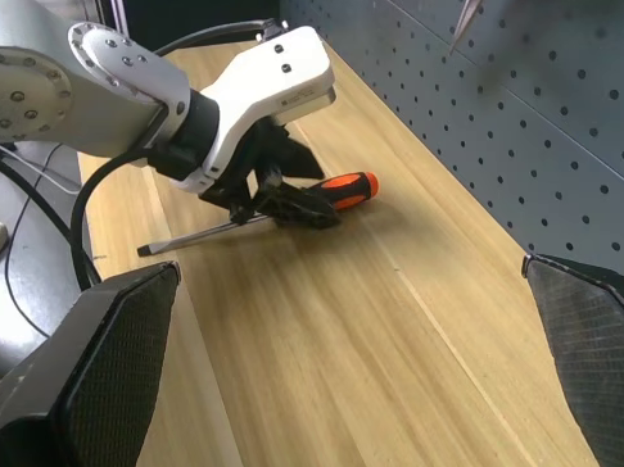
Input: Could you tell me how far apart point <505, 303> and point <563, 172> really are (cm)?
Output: I get 8.9 cm.
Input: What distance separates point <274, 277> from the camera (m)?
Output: Roughly 0.336 m from the viewpoint.
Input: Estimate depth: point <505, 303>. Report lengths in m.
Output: Point <505, 303> sits about 0.324 m away.
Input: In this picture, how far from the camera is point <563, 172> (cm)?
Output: Point <563, 172> sits about 30.4 cm away.
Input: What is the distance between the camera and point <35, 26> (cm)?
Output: Close to 22.0 cm.
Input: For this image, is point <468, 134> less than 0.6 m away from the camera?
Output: Yes.
